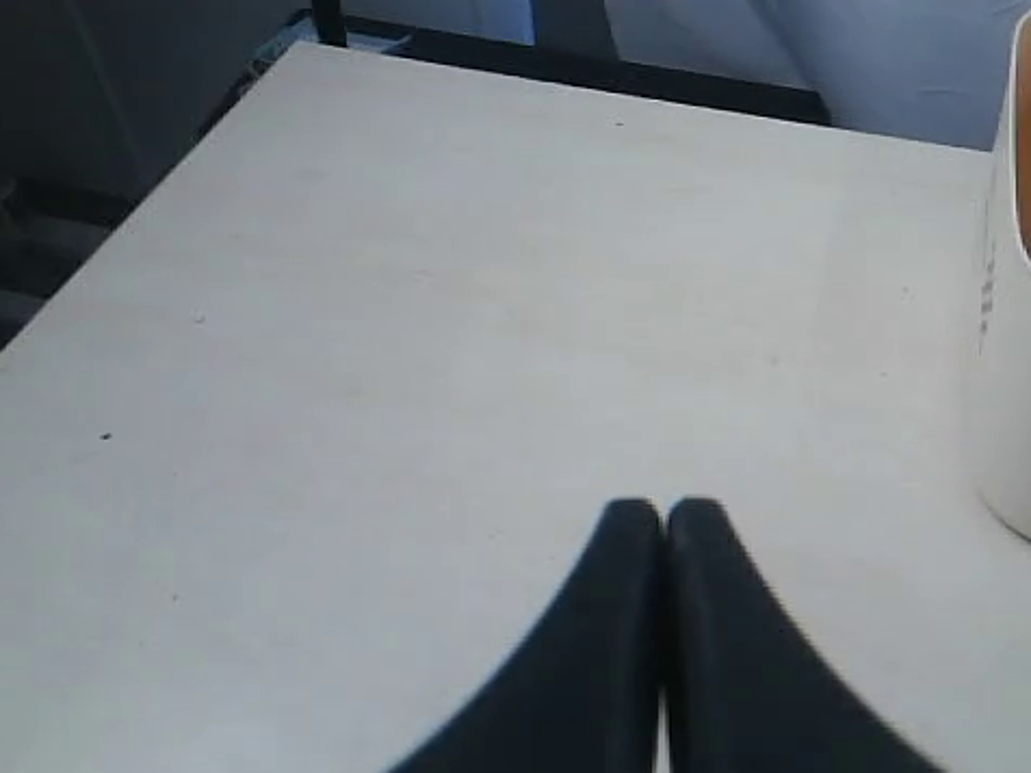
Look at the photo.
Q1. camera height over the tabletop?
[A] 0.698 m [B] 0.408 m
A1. B

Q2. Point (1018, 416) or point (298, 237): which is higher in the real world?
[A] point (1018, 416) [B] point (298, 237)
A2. A

